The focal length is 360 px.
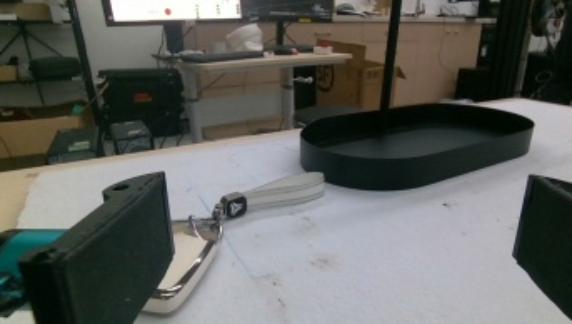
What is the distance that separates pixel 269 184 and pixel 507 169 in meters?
0.24

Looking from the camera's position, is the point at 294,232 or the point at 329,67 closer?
the point at 294,232

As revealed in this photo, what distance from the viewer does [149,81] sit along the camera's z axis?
2.68m

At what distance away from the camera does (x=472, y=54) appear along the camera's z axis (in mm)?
3234

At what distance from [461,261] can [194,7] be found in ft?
5.58

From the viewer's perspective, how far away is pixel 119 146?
1600mm

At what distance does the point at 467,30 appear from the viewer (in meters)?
3.14

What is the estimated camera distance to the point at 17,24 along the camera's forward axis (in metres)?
2.54

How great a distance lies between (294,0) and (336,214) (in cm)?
188.3

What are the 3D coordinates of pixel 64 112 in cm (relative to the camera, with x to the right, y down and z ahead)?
(-138.9, -30.8, 235.3)

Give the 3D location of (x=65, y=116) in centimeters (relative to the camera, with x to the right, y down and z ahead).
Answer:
(-132.5, -27.6, 226.1)

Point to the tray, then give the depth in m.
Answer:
[417, 144], 0.434 m

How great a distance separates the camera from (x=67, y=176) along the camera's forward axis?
369 mm

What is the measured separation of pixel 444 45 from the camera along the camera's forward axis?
3092mm

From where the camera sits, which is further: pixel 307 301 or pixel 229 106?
pixel 229 106

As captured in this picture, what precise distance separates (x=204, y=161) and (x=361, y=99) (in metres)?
2.00

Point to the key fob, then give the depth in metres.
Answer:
(182,264), 0.214 metres

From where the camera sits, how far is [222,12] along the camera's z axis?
5.673 feet

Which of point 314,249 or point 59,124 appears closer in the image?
point 314,249
